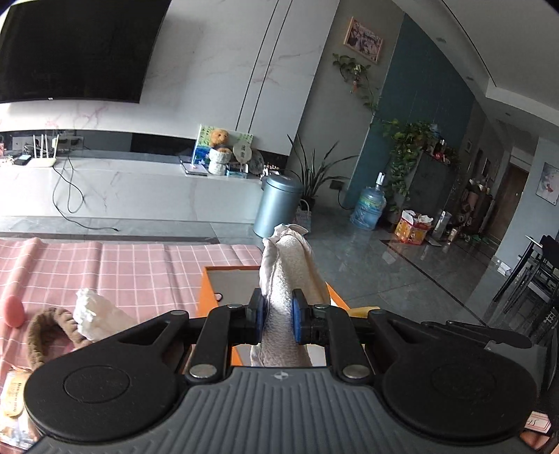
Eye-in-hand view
How far is the spot at (325, 258) from where the picture was taken?
(A) 1.7 metres (B) 6.2 metres (C) 3.3 metres
Answer: (A)
Is it the case that the spot at (262, 119) lies farther from the camera than the spot at (419, 244)?
(A) No (B) Yes
Answer: (A)
Which of the two, the spot at (495, 158) or the spot at (251, 91), is further from the camera?
(A) the spot at (495, 158) (B) the spot at (251, 91)
Answer: (A)
